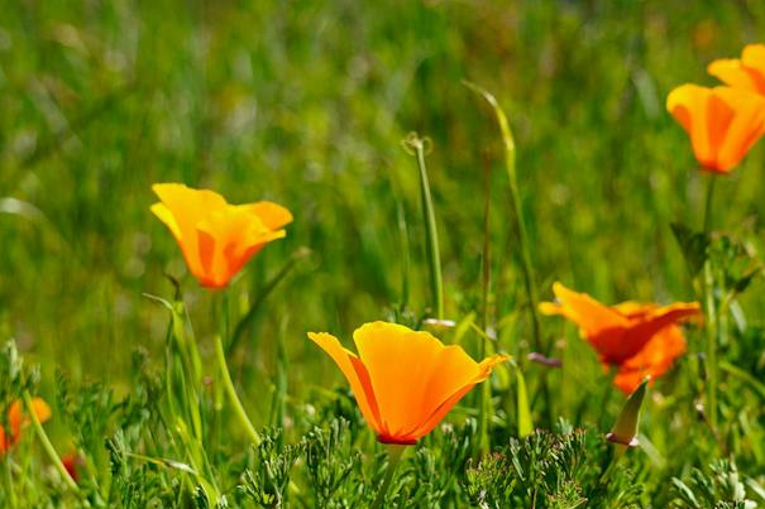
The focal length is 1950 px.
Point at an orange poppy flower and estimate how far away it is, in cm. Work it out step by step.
Location: (405, 378)
Edges: (309, 337), (468, 390)
Apparent size = √((468 − 309)² + (390 − 337)²) = 168 px
True size ≈ 4.6 cm
Distance = focal length × true size ÷ apparent size = 1950 × 4.6 ÷ 168 = 53.4 cm
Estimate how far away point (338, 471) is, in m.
0.57
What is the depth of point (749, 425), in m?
0.69
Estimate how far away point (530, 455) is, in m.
0.56
